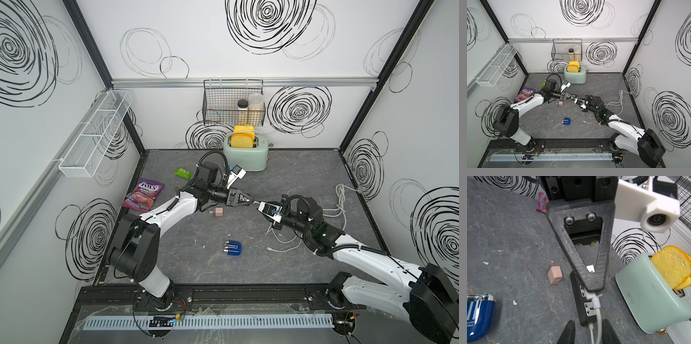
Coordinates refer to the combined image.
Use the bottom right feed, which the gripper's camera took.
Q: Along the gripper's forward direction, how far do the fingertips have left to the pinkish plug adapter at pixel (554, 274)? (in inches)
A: Around 7.6 inches.
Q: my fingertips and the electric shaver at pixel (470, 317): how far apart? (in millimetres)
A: Around 213 millimetres.
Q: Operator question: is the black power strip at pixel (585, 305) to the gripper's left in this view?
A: Yes.
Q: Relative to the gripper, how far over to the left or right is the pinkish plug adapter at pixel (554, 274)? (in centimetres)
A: Left: 9.3 centimetres.
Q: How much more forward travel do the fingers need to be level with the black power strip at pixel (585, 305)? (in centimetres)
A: Around 16.3 centimetres.
